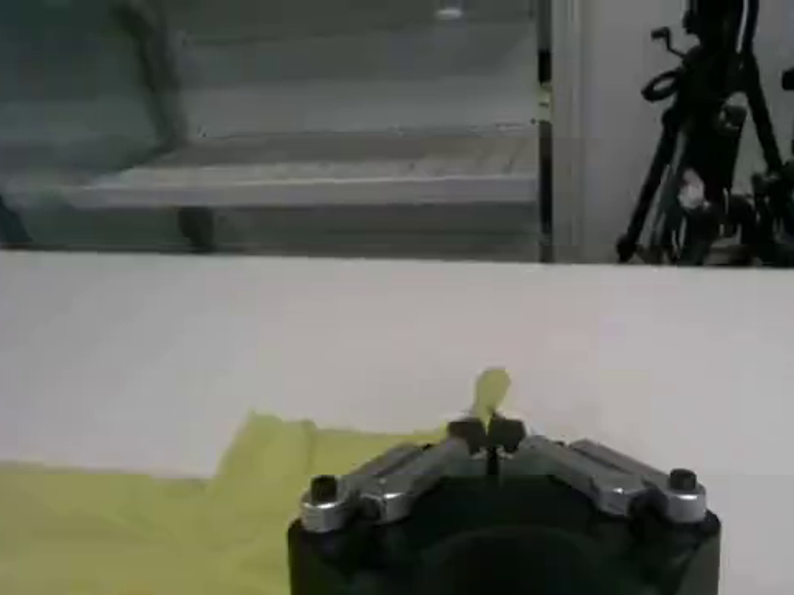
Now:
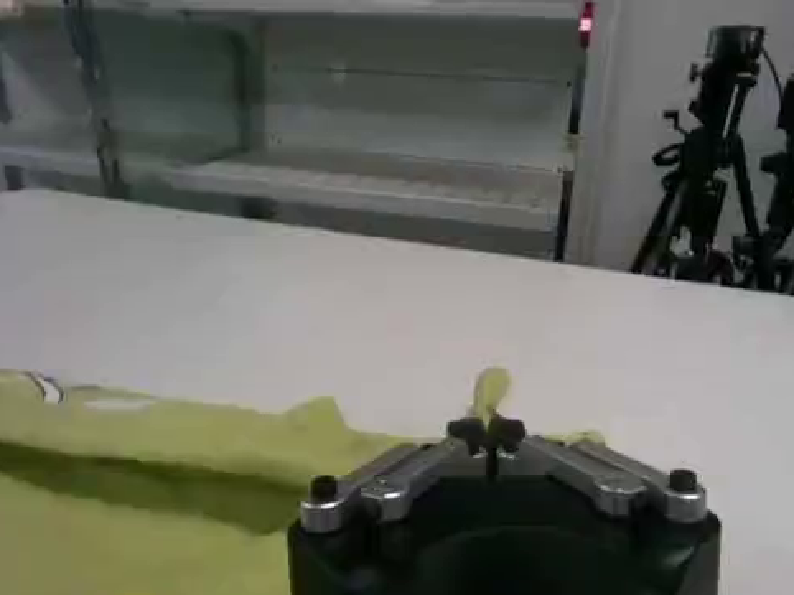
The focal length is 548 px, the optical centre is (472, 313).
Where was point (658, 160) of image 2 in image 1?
[649, 94]
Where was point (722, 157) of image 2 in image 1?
[736, 80]
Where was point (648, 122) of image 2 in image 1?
[633, 46]
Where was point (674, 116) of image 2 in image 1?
[665, 35]
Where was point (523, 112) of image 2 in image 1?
[482, 58]
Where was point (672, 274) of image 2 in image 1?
[682, 234]
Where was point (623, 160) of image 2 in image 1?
[607, 100]
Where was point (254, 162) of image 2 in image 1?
[179, 163]
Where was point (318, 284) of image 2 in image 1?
[195, 358]
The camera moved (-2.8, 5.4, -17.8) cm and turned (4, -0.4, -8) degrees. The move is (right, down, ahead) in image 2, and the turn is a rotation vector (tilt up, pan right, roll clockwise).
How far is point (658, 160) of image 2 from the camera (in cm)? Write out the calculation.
Same point in image 1: (649, 94)
Lens distortion: small
Without the rotation = (649, 94) rotated by (-4, 0.4, 8) degrees = (675, 163)
Disparity in x = 675 - 658 = 17 px
Pixels from centre = 675 - 472 = 203 px
Depth = (focal length · move right - pixels from centre · move ahead) / disparity = (548 · (-2.8) - 203 · (-17.8)) / 17 = (-1534.4 - (-3613.4)) / 17 = 2079 / 17 = 122.3 cm
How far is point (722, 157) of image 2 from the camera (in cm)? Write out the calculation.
Same point in image 1: (736, 80)
Lens distortion: small
Without the rotation = (736, 80) rotated by (-4, 0.4, 8) degrees = (761, 161)
Disparity in x = 761 - 722 = 39 px
Pixels from centre = 761 - 472 = 289 px
Depth = (focal length · move right - pixels from centre · move ahead) / disparity = (548 · (-2.8) - 289 · (-17.8)) / 39 = (-1534.4 - (-5144.2)) / 39 = 3609.8 / 39 = 92.6 cm
